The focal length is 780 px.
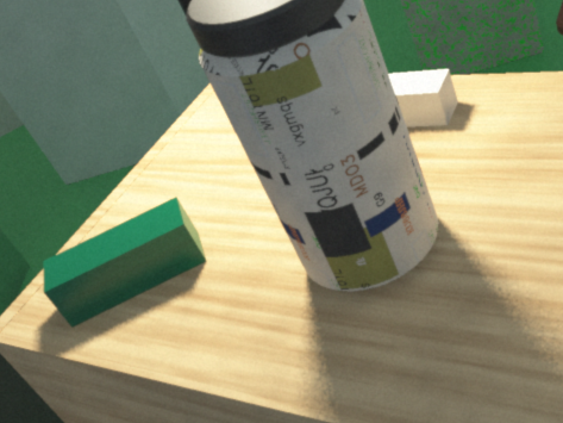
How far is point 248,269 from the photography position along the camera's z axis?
1.351ft

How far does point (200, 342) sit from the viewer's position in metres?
0.384

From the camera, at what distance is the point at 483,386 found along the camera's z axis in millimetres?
303

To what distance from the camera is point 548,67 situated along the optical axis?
2314 millimetres

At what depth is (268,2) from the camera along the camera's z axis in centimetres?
28.5

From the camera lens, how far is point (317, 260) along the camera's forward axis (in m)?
0.356

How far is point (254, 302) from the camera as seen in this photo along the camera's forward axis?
0.391 meters

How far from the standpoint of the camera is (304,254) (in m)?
0.362
